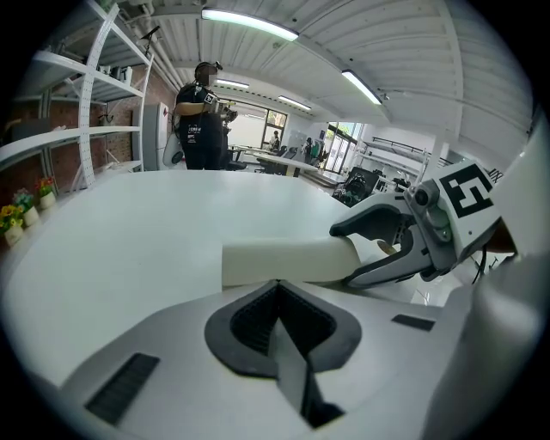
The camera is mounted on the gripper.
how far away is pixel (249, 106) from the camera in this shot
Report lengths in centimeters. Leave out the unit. 409.1
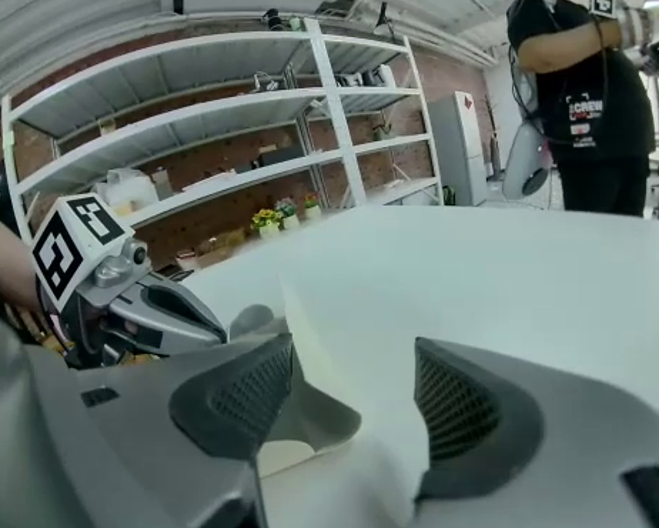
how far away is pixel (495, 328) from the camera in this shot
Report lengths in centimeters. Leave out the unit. 14.6
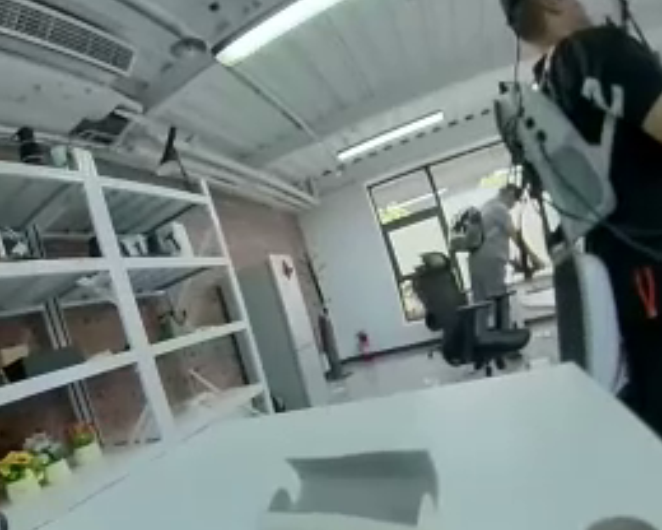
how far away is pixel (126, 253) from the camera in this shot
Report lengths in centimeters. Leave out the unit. 194.8
